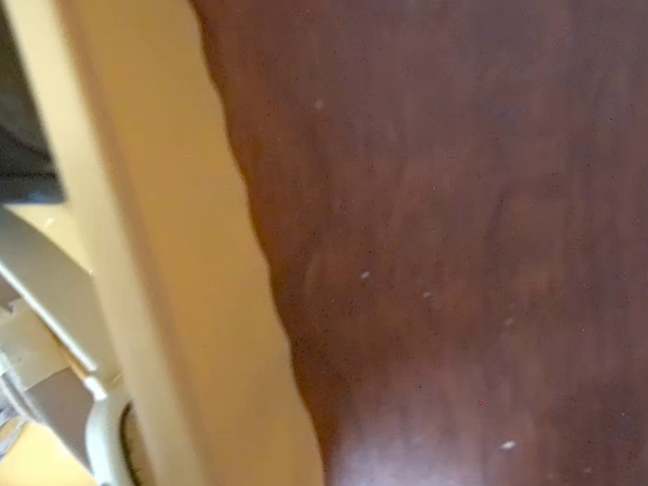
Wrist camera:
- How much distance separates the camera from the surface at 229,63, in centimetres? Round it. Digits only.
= 12
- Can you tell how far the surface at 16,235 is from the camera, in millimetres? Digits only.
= 114
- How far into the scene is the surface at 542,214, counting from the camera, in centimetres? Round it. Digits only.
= 11
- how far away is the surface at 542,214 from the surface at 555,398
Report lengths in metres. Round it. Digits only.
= 0.03
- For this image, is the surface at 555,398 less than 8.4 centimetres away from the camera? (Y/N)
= N
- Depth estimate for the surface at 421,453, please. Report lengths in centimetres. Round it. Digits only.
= 12
